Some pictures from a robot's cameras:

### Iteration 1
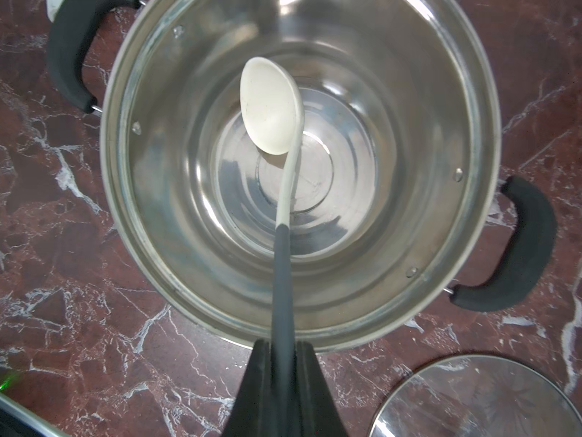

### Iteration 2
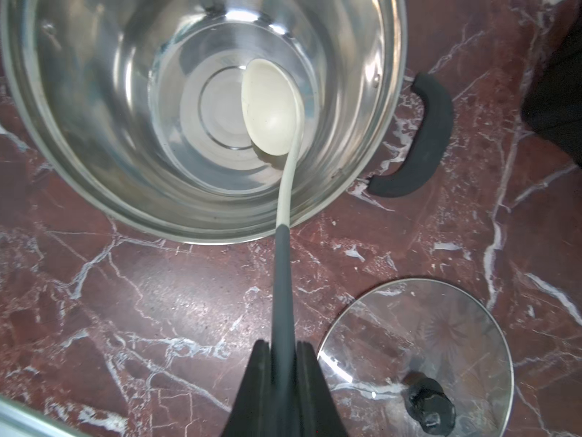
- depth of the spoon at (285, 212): 13.4 cm
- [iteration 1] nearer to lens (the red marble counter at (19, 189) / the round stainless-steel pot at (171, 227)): the round stainless-steel pot
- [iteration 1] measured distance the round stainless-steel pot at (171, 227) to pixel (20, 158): 25.4 cm
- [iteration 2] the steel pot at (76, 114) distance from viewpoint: 17.7 cm
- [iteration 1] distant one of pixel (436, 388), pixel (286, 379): pixel (436, 388)
